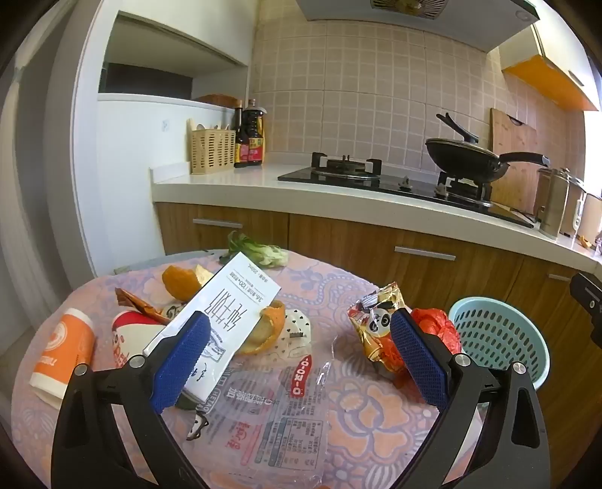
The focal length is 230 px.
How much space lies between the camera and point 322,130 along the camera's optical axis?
906mm

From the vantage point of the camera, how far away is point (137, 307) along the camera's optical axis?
18.7 cm

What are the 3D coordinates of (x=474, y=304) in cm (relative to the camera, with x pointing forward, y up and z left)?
(39.6, -12.2, -38.3)

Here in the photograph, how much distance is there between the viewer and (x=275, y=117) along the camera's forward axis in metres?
0.923

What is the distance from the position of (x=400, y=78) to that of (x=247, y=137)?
0.705 m

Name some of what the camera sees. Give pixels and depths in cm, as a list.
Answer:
- panda wrapper (377,323): 22.2 cm

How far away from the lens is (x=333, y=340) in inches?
9.61

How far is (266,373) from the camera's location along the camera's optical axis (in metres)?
0.174

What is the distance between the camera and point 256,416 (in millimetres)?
138

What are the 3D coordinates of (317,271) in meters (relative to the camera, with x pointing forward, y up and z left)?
(0.370, -0.035, -0.027)

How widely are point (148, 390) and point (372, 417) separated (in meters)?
0.185

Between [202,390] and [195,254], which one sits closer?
[202,390]

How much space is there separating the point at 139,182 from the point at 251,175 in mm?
312

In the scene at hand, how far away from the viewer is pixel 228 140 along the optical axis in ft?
2.325

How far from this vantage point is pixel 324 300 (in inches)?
12.12

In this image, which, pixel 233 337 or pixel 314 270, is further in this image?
pixel 314 270

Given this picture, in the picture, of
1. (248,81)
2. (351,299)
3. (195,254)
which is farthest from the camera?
(248,81)

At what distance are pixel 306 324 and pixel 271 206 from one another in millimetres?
292
